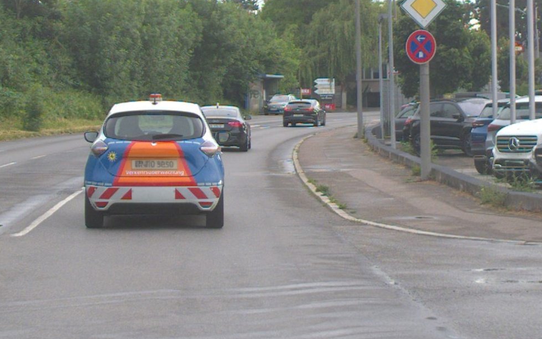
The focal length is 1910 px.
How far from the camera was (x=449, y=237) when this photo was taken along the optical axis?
22.8 meters

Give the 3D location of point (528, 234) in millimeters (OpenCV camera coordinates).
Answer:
(3059, 760, 22845)

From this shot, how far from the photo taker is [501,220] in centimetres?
2492

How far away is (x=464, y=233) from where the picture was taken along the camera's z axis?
76.3 ft

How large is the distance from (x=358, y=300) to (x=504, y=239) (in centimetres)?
726

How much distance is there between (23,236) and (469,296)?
796cm

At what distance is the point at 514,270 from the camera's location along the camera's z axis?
714 inches

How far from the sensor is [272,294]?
16.0 meters

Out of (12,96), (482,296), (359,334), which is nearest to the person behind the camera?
(359,334)

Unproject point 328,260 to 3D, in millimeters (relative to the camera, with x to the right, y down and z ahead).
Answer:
(576, 918, 19410)

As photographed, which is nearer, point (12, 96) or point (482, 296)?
point (482, 296)

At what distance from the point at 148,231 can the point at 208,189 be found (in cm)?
181

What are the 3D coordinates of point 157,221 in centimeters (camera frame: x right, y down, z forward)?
(-132, 60, 2223)

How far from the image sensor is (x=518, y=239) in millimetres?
22092

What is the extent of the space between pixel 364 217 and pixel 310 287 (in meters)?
9.86

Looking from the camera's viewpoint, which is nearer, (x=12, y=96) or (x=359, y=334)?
(x=359, y=334)

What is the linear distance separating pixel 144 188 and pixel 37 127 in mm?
56542

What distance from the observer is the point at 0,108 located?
74.0 metres

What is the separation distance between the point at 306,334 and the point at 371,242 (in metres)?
8.90

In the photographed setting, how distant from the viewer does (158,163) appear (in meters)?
22.3

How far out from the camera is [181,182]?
22.2 m

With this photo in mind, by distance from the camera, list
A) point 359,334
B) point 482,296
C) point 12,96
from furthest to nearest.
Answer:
point 12,96
point 482,296
point 359,334
